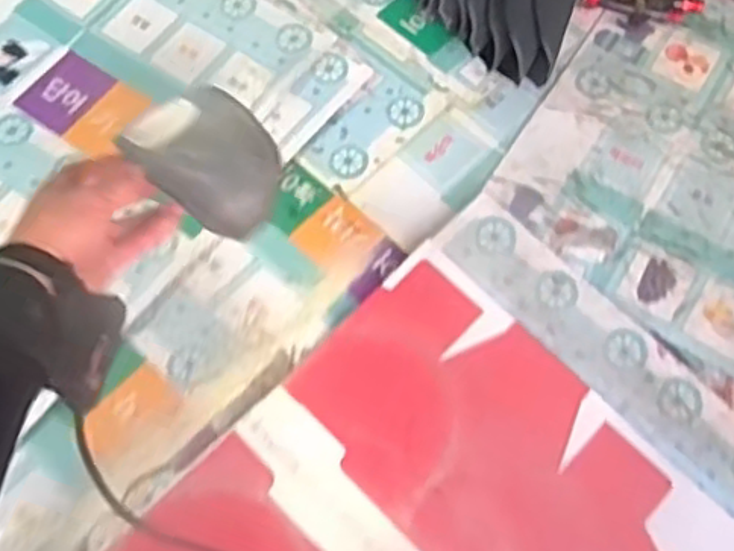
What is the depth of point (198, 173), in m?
0.74
